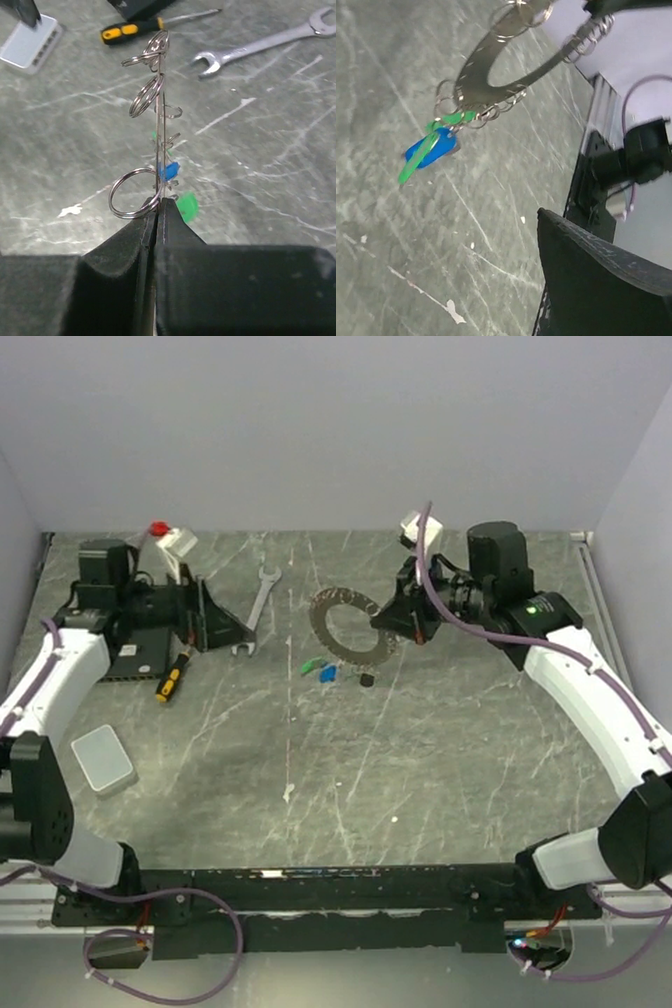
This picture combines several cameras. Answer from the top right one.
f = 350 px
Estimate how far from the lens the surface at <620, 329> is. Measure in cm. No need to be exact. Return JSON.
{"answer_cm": 8}
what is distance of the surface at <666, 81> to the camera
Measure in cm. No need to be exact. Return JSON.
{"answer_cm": 84}
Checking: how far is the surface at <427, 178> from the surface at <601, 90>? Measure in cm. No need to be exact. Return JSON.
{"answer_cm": 56}
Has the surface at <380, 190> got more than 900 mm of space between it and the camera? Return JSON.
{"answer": false}
